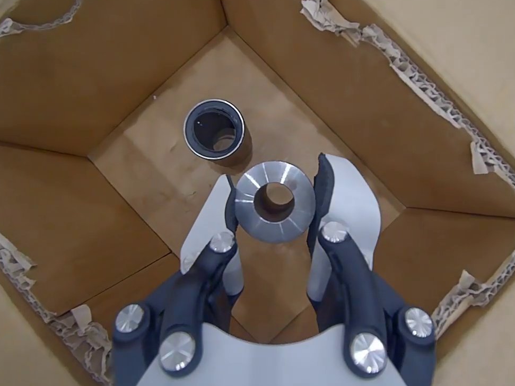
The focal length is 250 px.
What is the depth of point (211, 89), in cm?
27.6
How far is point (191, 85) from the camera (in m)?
0.276
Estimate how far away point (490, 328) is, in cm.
11.8
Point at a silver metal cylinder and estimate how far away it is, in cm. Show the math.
Location: (282, 182)
Edge pixels: (275, 161), (275, 243)
Apparent size = 243 - 161 = 82 px
True size ~ 3.6 cm
Distance from the camera = focal length * true size / apparent size = 250 * 3.6 / 82 = 11.0 cm
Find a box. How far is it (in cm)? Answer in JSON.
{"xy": [452, 52], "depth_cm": 12.1}
